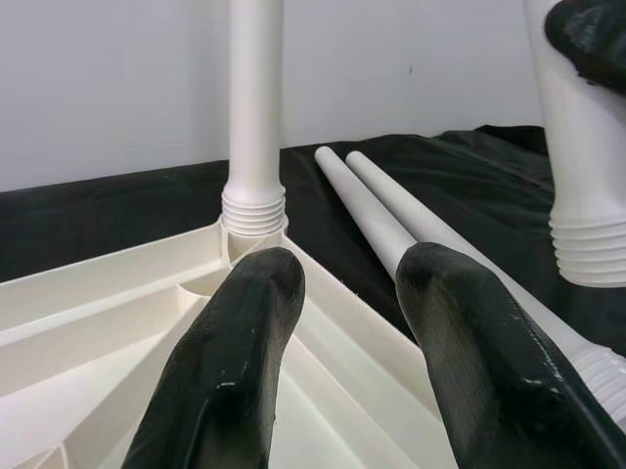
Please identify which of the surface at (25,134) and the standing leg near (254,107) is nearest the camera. standing leg near (254,107)
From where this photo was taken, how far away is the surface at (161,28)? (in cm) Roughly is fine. 39
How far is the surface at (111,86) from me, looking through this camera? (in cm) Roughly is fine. 39
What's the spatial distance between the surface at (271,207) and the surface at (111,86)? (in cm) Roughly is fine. 22
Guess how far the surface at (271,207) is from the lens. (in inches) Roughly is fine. 12
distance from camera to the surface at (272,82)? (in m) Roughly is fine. 0.28
